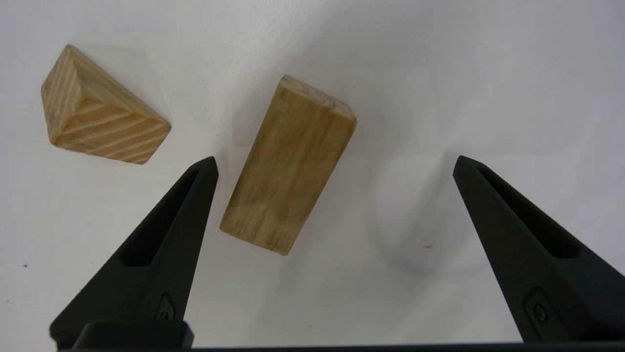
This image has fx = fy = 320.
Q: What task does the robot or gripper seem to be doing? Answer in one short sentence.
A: It seems to be getting ready to pick up a wooden block.
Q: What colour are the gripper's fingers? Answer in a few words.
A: They are black.
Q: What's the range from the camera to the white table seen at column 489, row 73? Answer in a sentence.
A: The white table seen at column 489, row 73 has a depth from the camera of 126 mm.
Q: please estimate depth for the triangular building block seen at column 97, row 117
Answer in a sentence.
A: The triangular building block seen at column 97, row 117 has a depth from the camera of 112 mm.
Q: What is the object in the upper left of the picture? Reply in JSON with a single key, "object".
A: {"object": "triangular wooden block"}
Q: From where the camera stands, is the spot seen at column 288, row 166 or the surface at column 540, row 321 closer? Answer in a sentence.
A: Comparing how far the spot seen at column 288, row 166 and the surface at column 540, row 321 are from the camera, the nearer is the surface at column 540, row 321.
